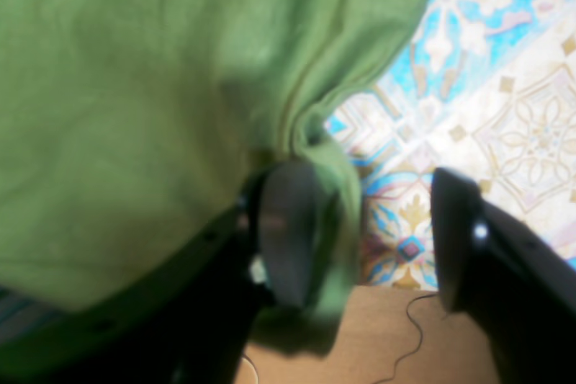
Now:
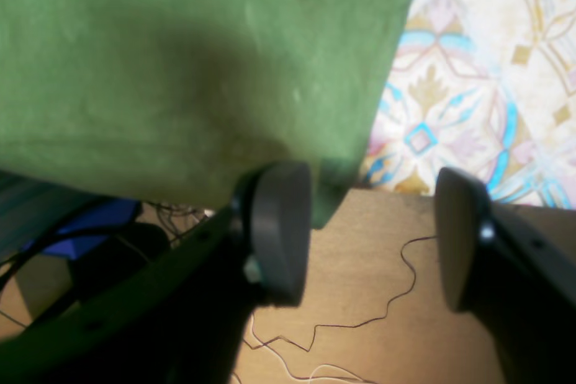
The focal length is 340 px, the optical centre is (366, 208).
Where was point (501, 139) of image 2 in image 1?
hidden
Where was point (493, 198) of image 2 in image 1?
hidden
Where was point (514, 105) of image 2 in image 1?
hidden
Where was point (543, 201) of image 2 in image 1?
hidden
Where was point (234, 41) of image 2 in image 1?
hidden
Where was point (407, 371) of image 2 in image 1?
out of view
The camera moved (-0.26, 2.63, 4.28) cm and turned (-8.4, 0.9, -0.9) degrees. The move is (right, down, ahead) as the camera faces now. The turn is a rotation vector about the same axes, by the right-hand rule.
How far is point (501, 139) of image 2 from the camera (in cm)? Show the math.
In image 1: hidden, so can't triangulate
Depth ≈ 15.9 cm
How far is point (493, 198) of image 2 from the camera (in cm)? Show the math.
In image 1: hidden, so can't triangulate
Depth ≈ 17.1 cm
